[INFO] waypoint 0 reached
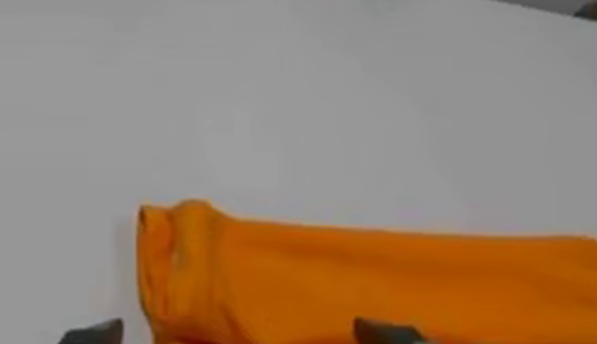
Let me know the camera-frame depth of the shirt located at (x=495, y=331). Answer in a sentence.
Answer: The photo places the shirt located at (x=495, y=331) at a depth of 28.5 cm.
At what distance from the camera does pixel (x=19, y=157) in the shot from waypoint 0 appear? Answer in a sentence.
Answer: The distance between the lens and pixel (x=19, y=157) in the shot from waypoint 0 is 28.6 cm.
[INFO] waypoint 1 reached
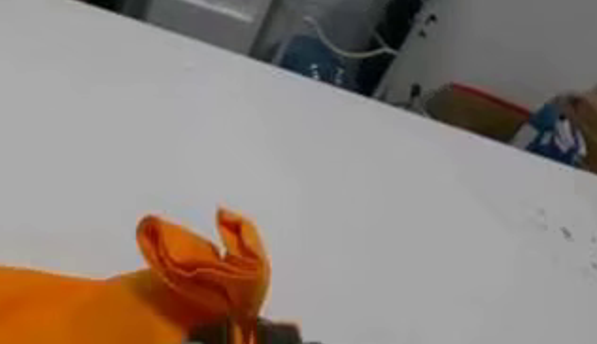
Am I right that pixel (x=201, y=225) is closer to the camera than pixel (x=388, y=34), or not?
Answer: Yep
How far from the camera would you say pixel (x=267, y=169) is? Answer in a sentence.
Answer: Pixel (x=267, y=169) appears at a camera distance of 49.4 cm.
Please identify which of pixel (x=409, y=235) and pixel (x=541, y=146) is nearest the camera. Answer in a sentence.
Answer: Pixel (x=409, y=235) and pixel (x=541, y=146) differ in depth, and the closer of them is pixel (x=409, y=235).
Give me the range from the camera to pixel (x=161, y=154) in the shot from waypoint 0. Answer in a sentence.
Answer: From the lens, pixel (x=161, y=154) in the shot from waypoint 0 is about 32.5 cm away.
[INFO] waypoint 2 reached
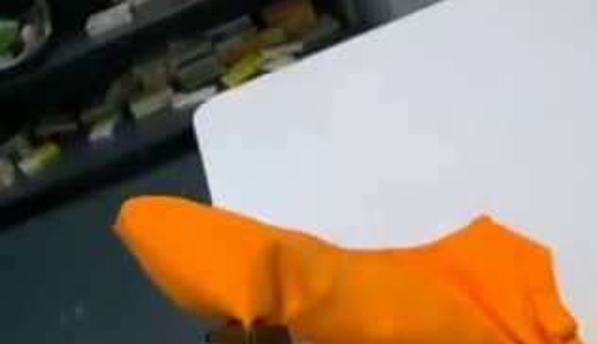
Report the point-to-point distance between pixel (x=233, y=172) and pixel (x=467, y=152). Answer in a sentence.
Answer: Pixel (x=233, y=172) and pixel (x=467, y=152) sit about 18.7 cm from each other.
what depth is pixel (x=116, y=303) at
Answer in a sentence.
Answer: From the look of it, pixel (x=116, y=303) is 161.9 cm from the camera.
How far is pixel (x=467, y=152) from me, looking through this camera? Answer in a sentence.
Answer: Measured from the camera, pixel (x=467, y=152) is 47.4 cm away.
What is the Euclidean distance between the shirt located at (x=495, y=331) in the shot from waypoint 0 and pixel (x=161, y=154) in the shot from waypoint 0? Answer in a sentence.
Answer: The distance separating the shirt located at (x=495, y=331) in the shot from waypoint 0 and pixel (x=161, y=154) in the shot from waypoint 0 is roughly 18.2 cm.
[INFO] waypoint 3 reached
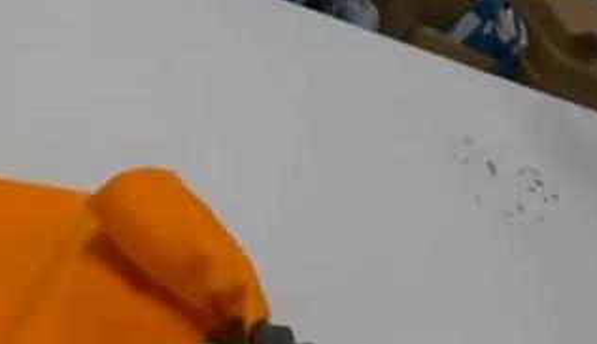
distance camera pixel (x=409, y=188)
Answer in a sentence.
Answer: The range from the camera to pixel (x=409, y=188) is 46.6 cm.
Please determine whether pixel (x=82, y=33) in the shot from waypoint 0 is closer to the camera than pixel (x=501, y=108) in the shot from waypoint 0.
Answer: Yep
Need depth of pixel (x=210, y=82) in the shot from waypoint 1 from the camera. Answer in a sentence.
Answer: The camera is separated from pixel (x=210, y=82) in the shot from waypoint 1 by 56.0 cm.
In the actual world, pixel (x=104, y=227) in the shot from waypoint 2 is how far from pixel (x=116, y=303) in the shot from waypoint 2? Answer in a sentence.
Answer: The Euclidean distance from pixel (x=104, y=227) in the shot from waypoint 2 to pixel (x=116, y=303) in the shot from waypoint 2 measures 31.0 cm.
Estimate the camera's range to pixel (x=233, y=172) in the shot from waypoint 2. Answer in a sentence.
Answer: Pixel (x=233, y=172) in the shot from waypoint 2 is at a depth of 52.8 cm.
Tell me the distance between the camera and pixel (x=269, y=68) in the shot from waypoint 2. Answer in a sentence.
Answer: Pixel (x=269, y=68) in the shot from waypoint 2 has a depth from the camera of 186.6 cm.
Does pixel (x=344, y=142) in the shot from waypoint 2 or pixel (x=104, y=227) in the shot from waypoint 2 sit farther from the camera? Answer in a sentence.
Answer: Of the two, pixel (x=344, y=142) in the shot from waypoint 2 and pixel (x=104, y=227) in the shot from waypoint 2, the farther is pixel (x=104, y=227) in the shot from waypoint 2.
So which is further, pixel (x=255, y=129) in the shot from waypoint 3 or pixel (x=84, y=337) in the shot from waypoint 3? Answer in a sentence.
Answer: Between pixel (x=255, y=129) in the shot from waypoint 3 and pixel (x=84, y=337) in the shot from waypoint 3, the greater distance from the camera belongs to pixel (x=255, y=129) in the shot from waypoint 3.
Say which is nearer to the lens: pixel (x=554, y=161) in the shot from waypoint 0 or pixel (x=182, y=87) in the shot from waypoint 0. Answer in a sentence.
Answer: Out of pixel (x=554, y=161) in the shot from waypoint 0 and pixel (x=182, y=87) in the shot from waypoint 0, closest to the camera is pixel (x=182, y=87) in the shot from waypoint 0.
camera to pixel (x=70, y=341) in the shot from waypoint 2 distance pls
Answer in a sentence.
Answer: From the lens, pixel (x=70, y=341) in the shot from waypoint 2 is about 157.0 cm away.
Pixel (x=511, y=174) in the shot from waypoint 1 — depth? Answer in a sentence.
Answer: Pixel (x=511, y=174) in the shot from waypoint 1 sits 69.7 cm from the camera.
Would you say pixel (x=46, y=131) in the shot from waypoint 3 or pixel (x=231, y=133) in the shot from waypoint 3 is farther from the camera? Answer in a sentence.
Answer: Seen from the camera, of pixel (x=46, y=131) in the shot from waypoint 3 and pixel (x=231, y=133) in the shot from waypoint 3 the further one is pixel (x=231, y=133) in the shot from waypoint 3.
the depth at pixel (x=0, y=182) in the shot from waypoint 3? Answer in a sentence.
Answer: From where the picture was taken, pixel (x=0, y=182) in the shot from waypoint 3 is about 28.0 cm away.
